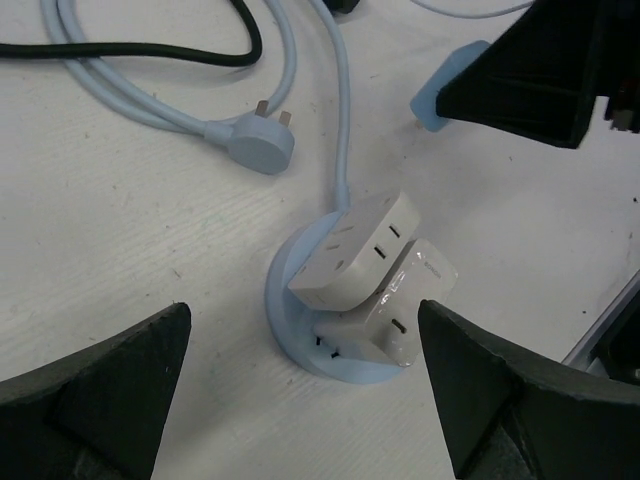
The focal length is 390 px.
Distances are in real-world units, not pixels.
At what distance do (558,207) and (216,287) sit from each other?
31.0 centimetres

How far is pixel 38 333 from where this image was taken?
7.12 inches

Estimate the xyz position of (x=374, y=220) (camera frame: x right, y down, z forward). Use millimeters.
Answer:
(21, -10, 175)

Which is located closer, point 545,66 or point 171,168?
point 545,66

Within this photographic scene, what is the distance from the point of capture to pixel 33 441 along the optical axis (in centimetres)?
6.7

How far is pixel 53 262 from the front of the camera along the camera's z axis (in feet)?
0.619

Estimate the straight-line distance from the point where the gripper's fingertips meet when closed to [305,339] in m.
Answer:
0.069

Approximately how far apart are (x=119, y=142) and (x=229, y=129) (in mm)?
60

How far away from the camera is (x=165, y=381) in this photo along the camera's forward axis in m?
0.124

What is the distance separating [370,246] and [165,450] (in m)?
0.145

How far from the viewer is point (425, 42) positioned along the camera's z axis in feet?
1.062

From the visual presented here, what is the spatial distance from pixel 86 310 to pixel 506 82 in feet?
0.761

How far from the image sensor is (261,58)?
0.258 m

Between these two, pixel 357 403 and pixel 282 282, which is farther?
pixel 357 403

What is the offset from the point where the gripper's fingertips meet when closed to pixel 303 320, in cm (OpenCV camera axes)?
(-0.4, 1.8, 6.5)

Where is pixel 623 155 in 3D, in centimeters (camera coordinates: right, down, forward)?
(31.9, -9.4, 41.4)

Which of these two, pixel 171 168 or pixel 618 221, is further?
pixel 618 221

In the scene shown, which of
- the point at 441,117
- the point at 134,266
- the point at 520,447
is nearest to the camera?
the point at 520,447

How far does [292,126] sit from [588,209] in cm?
29.9

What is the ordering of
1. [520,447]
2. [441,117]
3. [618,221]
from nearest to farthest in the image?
1. [520,447]
2. [441,117]
3. [618,221]

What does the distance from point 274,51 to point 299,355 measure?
0.199 metres

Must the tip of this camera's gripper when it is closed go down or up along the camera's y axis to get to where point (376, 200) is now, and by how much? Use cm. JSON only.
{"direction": "up", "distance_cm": 4.6}

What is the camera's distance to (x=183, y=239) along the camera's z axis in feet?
0.708

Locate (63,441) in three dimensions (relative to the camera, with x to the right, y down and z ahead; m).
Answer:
(-0.051, 0.039, 0.075)

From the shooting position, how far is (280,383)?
22.2 cm

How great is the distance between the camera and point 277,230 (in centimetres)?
23.9

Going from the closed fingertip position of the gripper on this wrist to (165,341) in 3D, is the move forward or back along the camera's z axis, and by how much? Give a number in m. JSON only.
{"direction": "back", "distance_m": 0.024}
